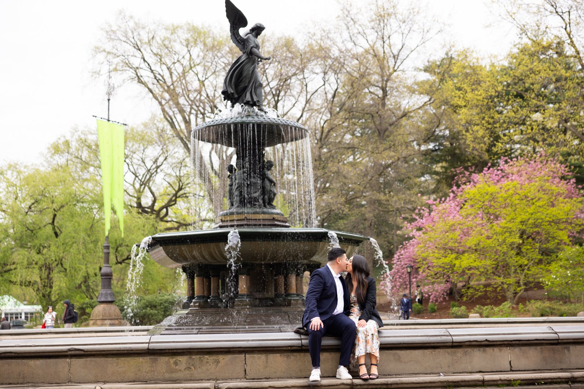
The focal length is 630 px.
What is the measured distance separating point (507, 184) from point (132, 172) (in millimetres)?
20280

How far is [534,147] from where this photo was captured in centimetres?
3334

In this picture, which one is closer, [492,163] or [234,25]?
[234,25]

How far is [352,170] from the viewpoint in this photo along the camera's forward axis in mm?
32438

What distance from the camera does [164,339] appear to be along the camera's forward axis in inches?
249

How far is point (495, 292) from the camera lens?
34344 millimetres

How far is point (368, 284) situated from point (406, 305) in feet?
73.7

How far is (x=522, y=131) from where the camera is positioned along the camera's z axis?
34.1 metres

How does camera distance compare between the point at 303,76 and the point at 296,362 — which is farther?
the point at 303,76

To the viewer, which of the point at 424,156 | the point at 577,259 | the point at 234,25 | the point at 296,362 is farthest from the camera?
the point at 424,156

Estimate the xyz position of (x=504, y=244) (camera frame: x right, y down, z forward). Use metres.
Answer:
(9.09, 2.12, 26.89)

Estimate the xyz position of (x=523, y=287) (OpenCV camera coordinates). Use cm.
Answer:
(1007, 406, 2734)

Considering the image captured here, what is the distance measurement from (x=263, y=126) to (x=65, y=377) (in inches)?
282

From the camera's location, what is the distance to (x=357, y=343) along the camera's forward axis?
20.2 ft

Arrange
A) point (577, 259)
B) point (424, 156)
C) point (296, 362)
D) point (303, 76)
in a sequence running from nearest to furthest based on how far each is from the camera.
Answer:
point (296, 362)
point (577, 259)
point (303, 76)
point (424, 156)

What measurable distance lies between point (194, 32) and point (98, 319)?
16.6 meters

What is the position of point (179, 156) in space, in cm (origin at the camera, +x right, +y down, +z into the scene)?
(-637, -214, 3544)

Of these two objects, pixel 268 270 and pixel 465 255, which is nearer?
pixel 268 270

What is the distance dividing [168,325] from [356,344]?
16.8ft

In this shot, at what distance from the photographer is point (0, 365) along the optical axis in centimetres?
620

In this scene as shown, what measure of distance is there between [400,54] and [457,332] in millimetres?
30143

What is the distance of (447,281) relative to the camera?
3259 centimetres

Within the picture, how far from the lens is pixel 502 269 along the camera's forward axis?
28.7 m
